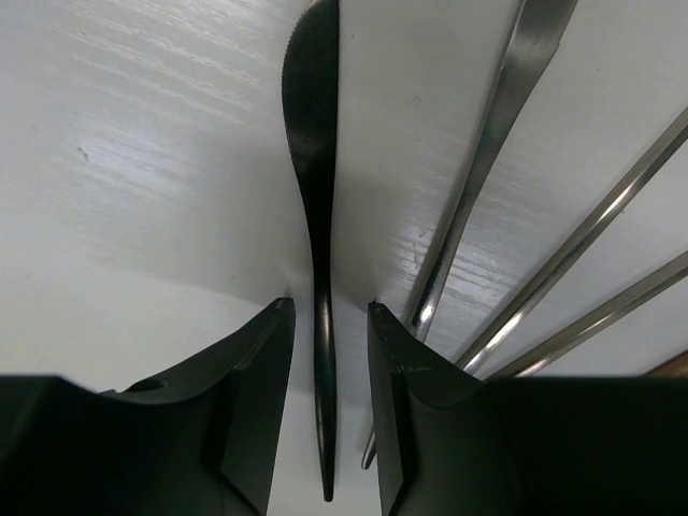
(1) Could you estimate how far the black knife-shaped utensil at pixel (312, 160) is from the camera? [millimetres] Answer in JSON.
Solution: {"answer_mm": 122}
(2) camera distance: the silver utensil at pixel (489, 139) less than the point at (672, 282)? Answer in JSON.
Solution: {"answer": true}
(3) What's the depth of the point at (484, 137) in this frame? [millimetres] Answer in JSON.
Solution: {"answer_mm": 120}
